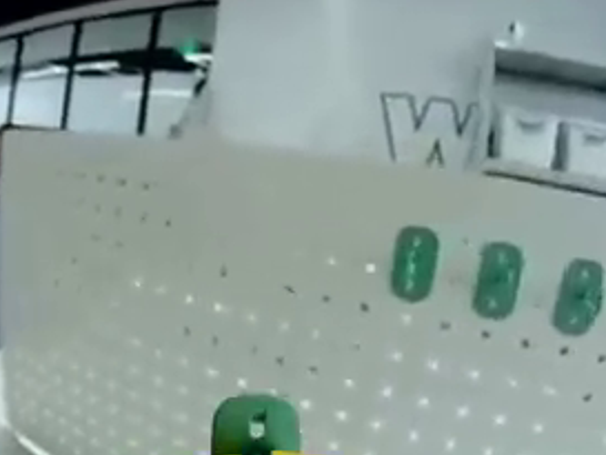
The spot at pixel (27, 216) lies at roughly 40.5 centimetres from the camera.
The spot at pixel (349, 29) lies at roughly 273.8 centimetres from the camera.
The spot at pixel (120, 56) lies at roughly 394.5 centimetres from the camera.
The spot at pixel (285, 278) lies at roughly 30.6 centimetres from the camera.
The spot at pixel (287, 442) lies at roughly 11.9 centimetres from the camera.
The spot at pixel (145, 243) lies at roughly 34.8 centimetres from the camera.
